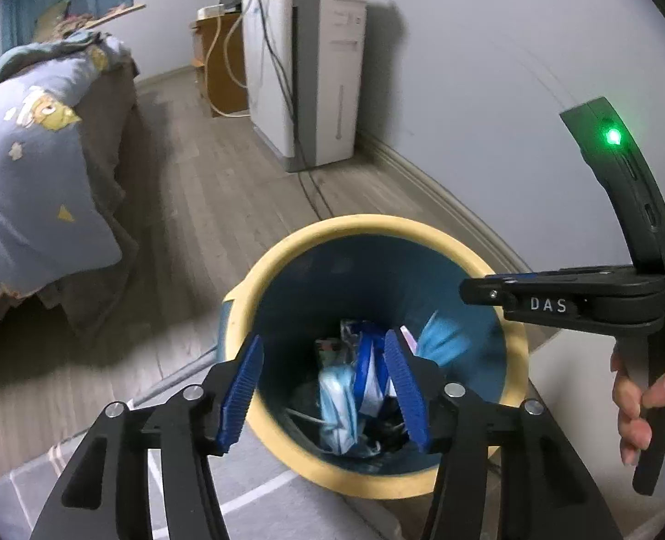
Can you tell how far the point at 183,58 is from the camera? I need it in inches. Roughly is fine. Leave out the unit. 73
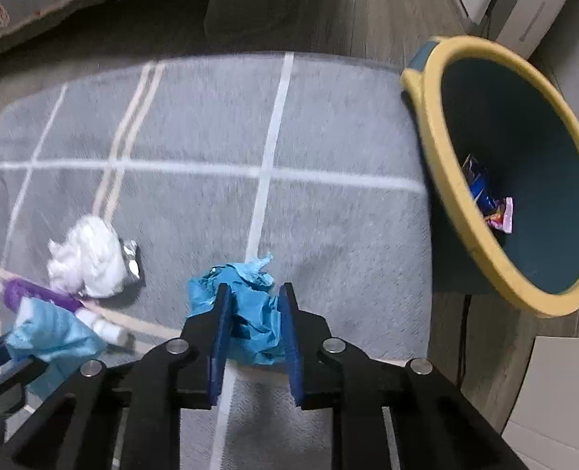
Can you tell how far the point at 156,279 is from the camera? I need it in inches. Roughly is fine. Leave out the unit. 7
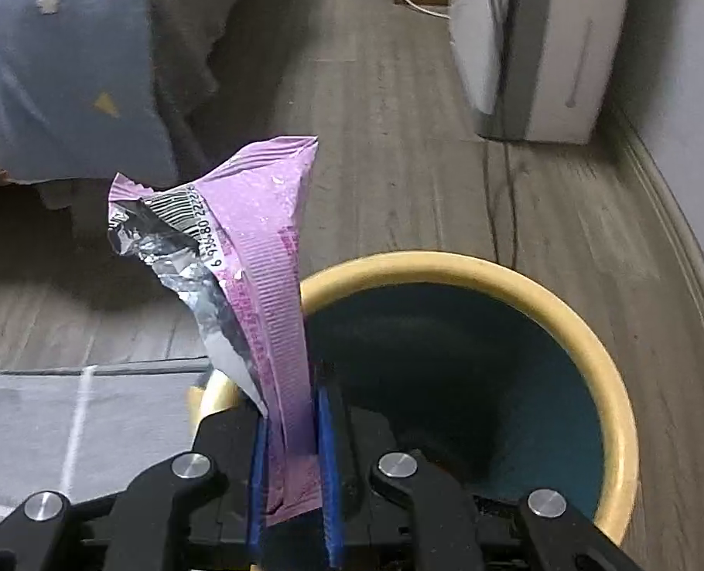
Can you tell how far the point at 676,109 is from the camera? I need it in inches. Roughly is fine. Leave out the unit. 23
